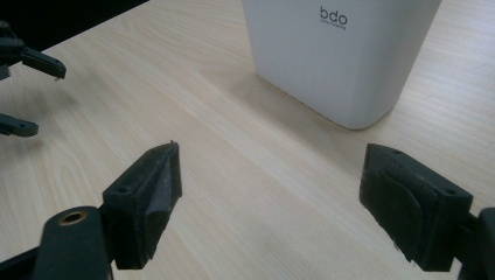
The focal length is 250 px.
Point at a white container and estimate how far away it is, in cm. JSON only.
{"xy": [335, 48], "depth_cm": 16.7}
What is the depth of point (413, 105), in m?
0.225
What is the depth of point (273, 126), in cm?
23.4
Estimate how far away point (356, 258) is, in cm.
15.6
